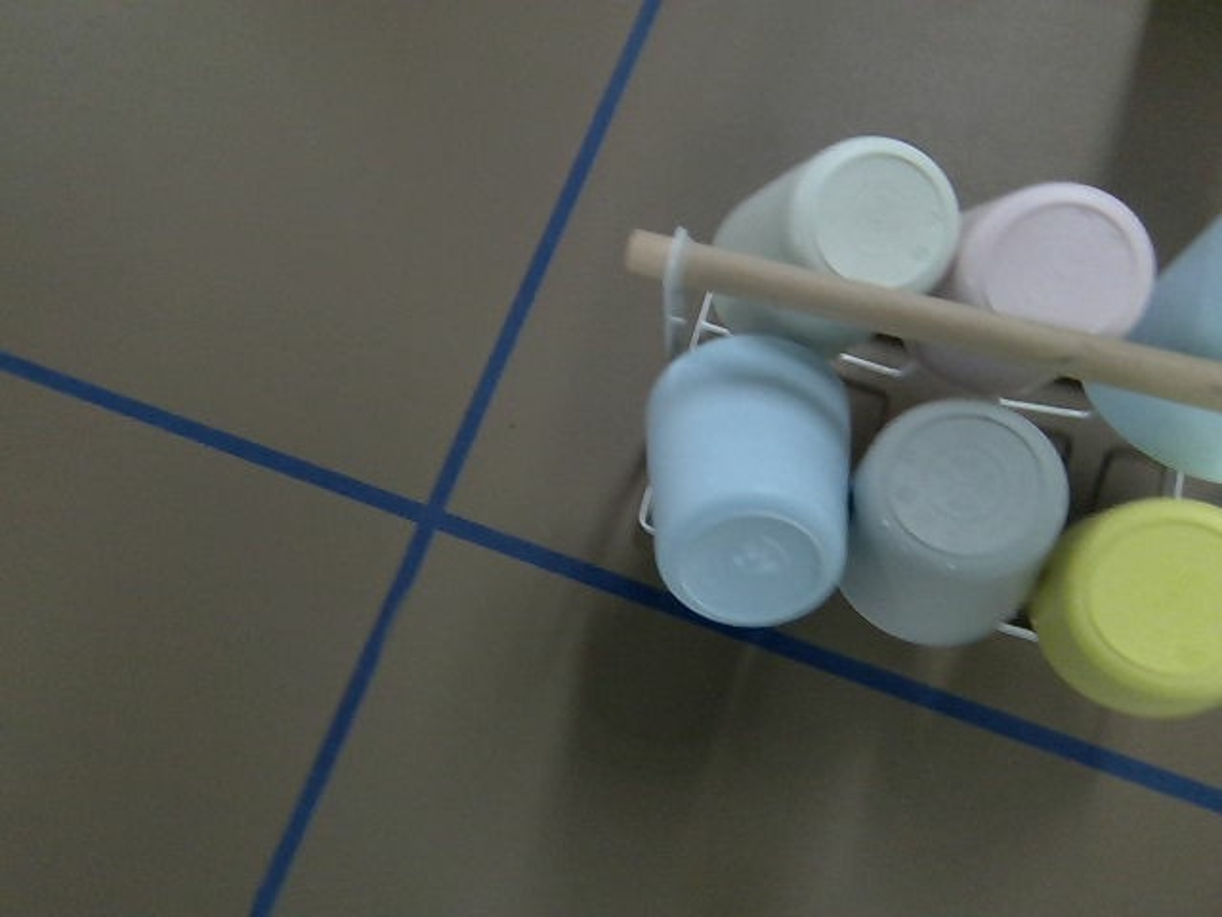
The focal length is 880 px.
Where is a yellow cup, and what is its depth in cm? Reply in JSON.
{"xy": [1127, 602], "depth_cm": 24.9}
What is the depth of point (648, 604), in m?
0.416
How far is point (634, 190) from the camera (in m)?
0.465
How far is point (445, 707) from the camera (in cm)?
41.4
